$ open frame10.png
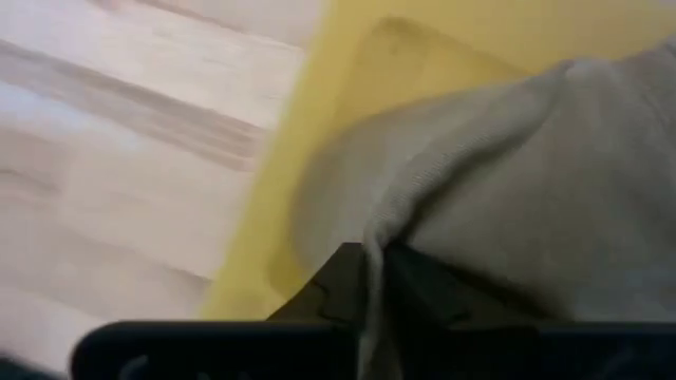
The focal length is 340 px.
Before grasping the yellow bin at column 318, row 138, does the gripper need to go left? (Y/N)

Y

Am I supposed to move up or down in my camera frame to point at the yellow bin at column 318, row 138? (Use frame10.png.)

up

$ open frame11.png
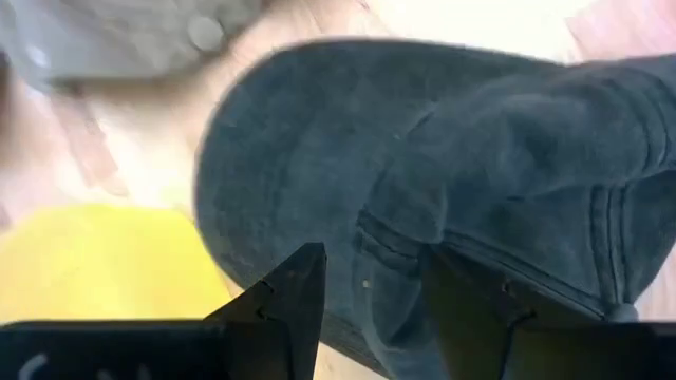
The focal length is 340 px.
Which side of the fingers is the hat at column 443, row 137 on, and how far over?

right 25 mm

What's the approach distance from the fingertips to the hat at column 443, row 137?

19 mm

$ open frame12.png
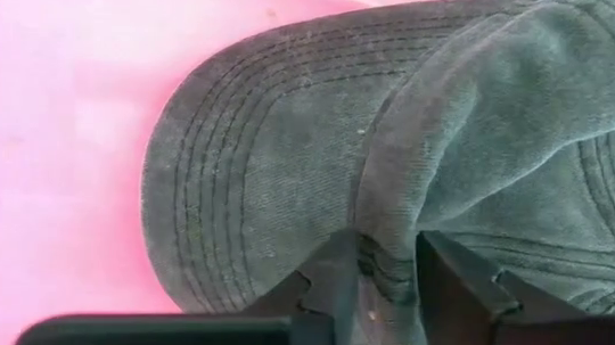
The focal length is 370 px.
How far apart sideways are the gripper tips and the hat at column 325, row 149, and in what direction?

left 18 mm

